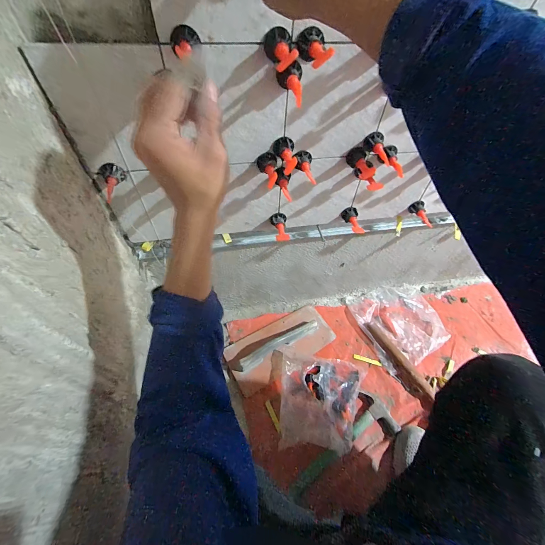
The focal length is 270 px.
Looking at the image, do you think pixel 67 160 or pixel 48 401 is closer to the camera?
pixel 48 401

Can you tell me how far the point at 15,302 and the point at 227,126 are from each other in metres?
0.312

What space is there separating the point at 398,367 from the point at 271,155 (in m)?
0.679

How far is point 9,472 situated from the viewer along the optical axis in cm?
21.1

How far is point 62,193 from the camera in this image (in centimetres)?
32.3

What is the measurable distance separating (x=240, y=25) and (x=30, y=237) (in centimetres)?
31.0

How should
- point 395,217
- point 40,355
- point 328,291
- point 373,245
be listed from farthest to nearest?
point 328,291, point 373,245, point 395,217, point 40,355

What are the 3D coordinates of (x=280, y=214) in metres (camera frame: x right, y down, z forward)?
(0.015, -0.112, 0.528)

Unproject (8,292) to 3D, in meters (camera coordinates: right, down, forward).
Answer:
(-0.220, 0.016, 0.226)

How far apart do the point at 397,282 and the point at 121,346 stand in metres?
0.803

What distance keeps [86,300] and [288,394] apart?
0.529 m

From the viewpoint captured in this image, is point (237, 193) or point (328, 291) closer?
point (237, 193)

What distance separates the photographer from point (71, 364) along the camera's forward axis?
0.301 m

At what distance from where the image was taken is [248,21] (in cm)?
29.6

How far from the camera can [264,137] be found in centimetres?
40.4

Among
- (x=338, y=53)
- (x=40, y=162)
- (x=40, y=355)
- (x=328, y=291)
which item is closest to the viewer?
(x=40, y=355)

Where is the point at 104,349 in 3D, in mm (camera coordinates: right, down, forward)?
(-233, 106, 378)

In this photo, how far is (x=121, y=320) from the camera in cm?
44.1

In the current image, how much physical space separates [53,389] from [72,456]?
80mm

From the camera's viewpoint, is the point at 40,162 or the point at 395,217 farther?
the point at 395,217

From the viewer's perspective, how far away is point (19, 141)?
266mm

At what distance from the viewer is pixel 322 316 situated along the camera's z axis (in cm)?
86.1

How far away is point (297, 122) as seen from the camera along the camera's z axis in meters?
0.395
